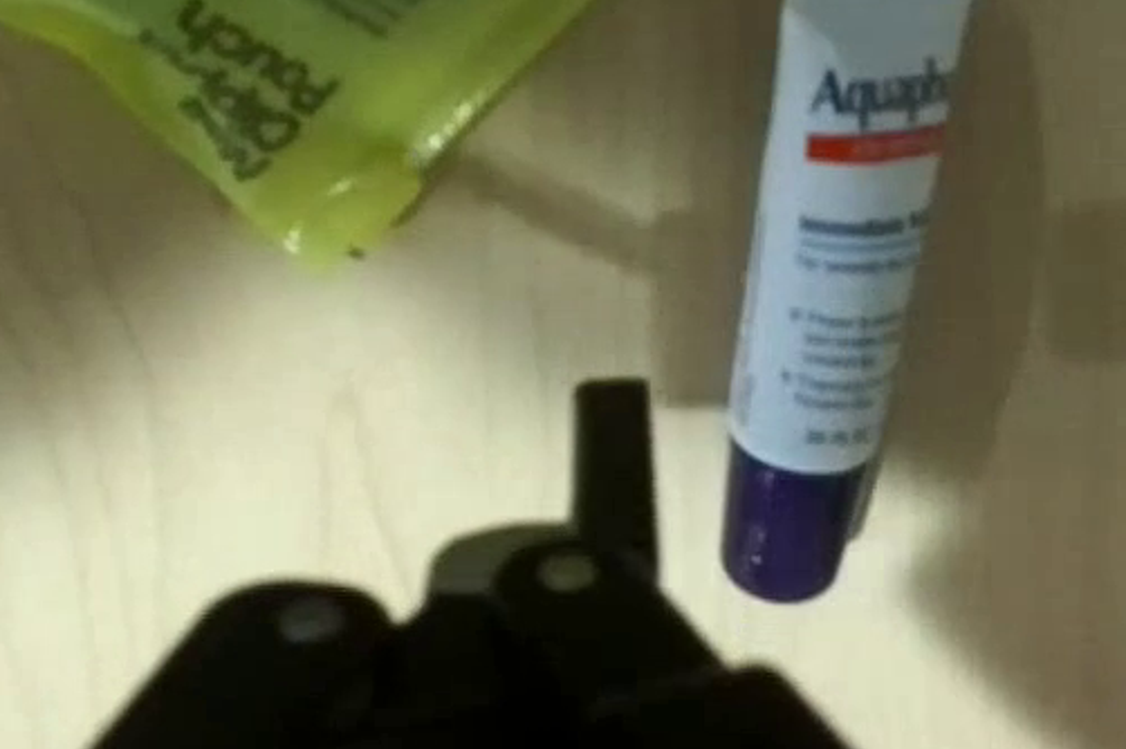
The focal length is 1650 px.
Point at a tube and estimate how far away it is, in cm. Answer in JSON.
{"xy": [875, 1], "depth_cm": 17.9}
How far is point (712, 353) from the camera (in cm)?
21.3
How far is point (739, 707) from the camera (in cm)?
10.0
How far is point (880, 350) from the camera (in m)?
0.196
